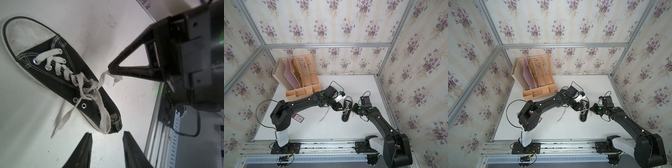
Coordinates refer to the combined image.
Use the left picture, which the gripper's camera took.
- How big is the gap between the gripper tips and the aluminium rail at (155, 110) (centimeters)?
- 26 centimeters
